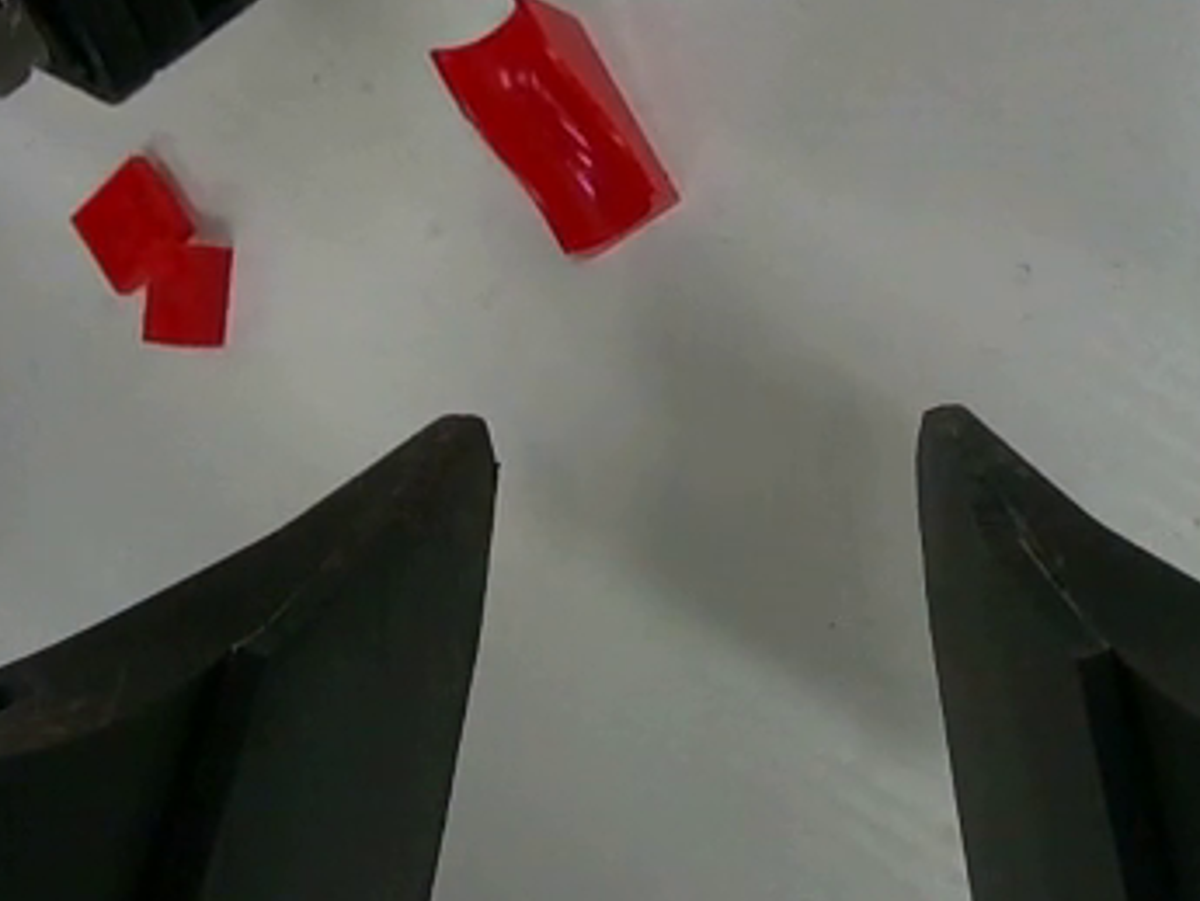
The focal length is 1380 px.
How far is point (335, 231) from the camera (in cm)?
20.8
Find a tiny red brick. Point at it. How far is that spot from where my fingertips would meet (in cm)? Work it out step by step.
Where the fingertips would meet: at (702, 442), depth ≈ 14.9 cm
Tiny red brick: at (193, 290), depth ≈ 20.9 cm
Forward = object depth - fingertip depth = 20.9 - 14.9 = 6.0 cm
Right of the fingertips ≈ -8.0 cm
Down from the fingertips ≈ -1.5 cm
Distance = √(forward² + right² + down²) = √(6.0² + (-8.0)² + (-1.5)²) = 10.1 cm
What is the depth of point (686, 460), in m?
0.19
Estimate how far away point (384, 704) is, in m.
0.10
